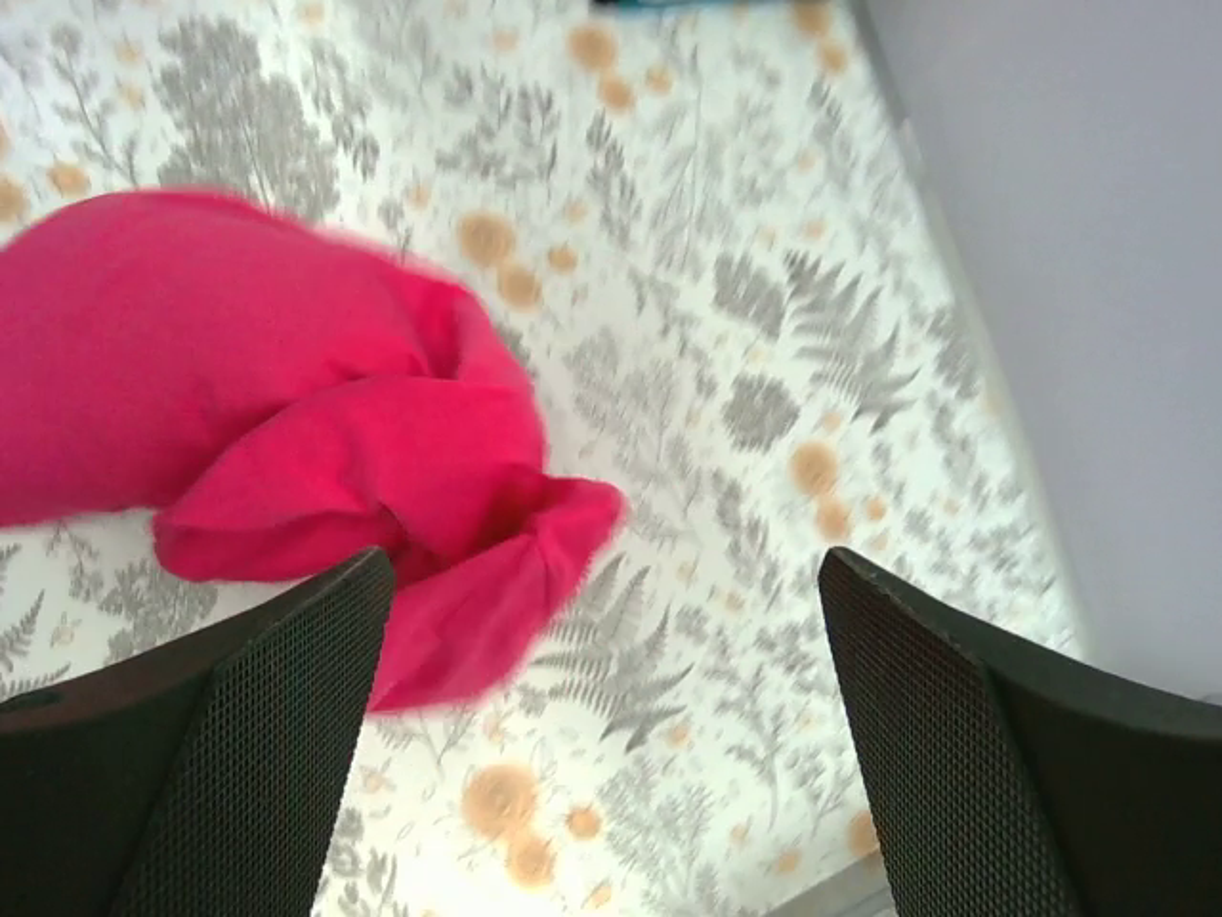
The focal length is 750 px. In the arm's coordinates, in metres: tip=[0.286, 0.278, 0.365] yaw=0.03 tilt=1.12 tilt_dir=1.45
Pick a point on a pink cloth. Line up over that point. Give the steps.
Pink cloth: pixel (226, 367)
Spot straight below the gripper: (467, 609)
Offset right in the picture ≈ -0.117 m
Offset up in the picture ≈ 0.105 m
Picture right, in the arm's axes = (cos(yaw), sin(yaw)) = (cos(0.03), sin(0.03)) = (1.000, 0.030)
Picture up, in the arm's axes = (-sin(yaw), cos(yaw)) = (-0.030, 1.000)
Move = offset right × picture right + offset up × picture up = -0.117 × (1.000, 0.030) + 0.105 × (-0.030, 1.000) = (-0.120, 0.101) m
New position = tip + move = (0.286, 0.278) + (-0.120, 0.101) = (0.166, 0.379) m
Distance to move = √((-0.120)² + 0.101²) = 0.157 m
Lined up to begin with (within 0.02 m)? 0.157 ≥ 0.02, so no
